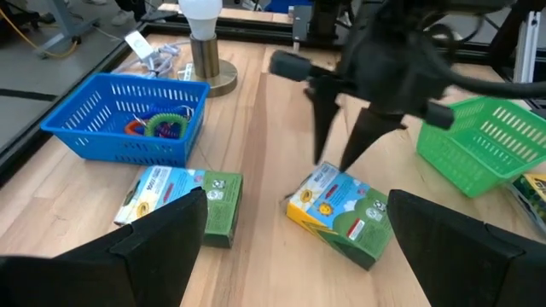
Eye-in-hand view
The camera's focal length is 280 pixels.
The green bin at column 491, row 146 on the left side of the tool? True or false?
false
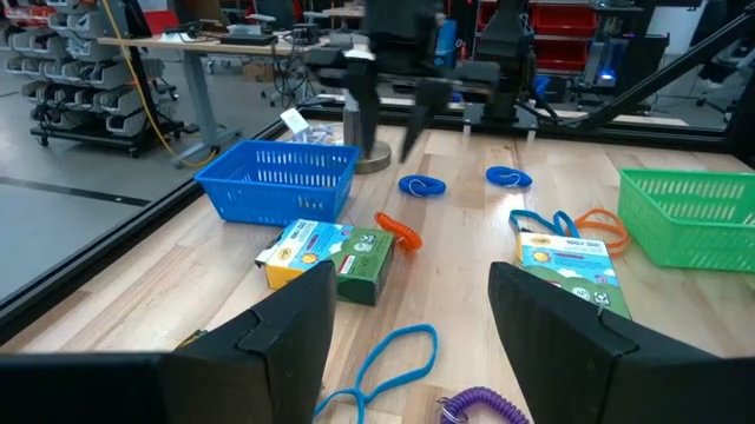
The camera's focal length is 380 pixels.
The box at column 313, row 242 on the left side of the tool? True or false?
true
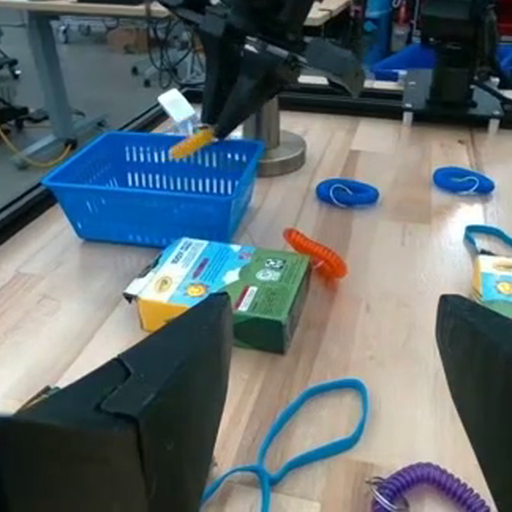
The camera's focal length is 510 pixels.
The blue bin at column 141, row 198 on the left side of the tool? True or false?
true
